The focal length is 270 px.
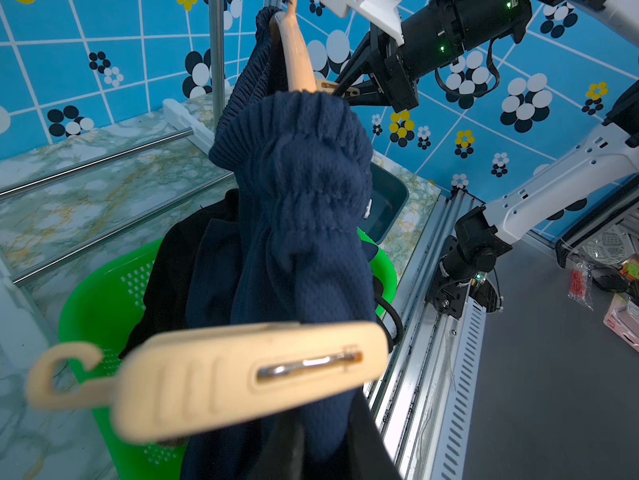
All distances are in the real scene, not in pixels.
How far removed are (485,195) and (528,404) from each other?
50.7 centimetres

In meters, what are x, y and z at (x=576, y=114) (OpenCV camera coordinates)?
(0.562, -0.257, 0.572)

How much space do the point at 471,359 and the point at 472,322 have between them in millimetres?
72

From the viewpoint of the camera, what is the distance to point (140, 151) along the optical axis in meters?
0.569

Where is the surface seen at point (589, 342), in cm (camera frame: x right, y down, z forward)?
(55.7, 19.7, 56.4)

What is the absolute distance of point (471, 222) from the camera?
467 millimetres

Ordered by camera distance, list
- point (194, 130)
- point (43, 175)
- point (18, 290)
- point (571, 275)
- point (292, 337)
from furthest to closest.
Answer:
point (571, 275) > point (194, 130) > point (43, 175) > point (18, 290) > point (292, 337)

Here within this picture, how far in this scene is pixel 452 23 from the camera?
0.811 ft

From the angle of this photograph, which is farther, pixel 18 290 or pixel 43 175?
pixel 43 175

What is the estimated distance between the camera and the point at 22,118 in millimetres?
471

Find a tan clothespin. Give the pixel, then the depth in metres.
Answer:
(234, 374), 0.058 metres

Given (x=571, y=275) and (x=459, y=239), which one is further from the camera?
(x=571, y=275)

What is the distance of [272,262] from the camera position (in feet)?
0.291

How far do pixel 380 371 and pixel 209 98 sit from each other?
2.842 ft

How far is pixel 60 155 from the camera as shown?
51.6 centimetres

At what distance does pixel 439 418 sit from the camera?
0.412m

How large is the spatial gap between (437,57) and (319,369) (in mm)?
311

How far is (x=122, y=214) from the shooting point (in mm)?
480
